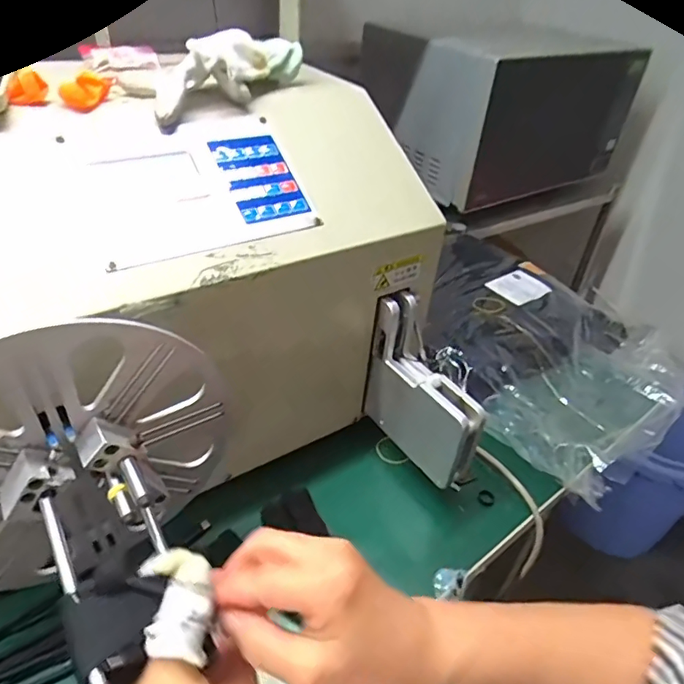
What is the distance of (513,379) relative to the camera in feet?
2.060

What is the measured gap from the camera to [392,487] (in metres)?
0.537

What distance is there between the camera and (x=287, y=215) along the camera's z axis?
15.88 inches

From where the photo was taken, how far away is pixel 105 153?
0.370 m

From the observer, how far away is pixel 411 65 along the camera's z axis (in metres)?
0.878

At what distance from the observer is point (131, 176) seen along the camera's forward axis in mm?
373

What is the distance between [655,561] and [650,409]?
100.9 cm

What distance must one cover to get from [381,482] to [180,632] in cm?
32.1

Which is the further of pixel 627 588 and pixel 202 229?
pixel 627 588

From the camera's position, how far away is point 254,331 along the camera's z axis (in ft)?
2.034

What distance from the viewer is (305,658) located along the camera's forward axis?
0.816ft

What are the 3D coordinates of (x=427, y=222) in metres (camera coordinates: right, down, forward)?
(0.079, -0.111, 0.481)

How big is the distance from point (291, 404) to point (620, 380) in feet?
1.386

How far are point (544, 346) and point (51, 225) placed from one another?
0.547m

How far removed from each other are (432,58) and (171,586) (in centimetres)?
84.3

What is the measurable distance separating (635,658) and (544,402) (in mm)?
338

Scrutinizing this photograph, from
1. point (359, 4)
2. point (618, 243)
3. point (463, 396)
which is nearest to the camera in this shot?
point (463, 396)

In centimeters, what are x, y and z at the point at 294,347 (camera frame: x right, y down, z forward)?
(-5.6, 0.6, 61.3)

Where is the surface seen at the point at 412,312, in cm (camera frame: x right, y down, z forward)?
(6.6, -2.8, 48.4)

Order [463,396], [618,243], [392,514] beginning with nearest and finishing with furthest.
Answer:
1. [463,396]
2. [392,514]
3. [618,243]

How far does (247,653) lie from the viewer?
0.259m

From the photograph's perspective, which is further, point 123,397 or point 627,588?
point 627,588
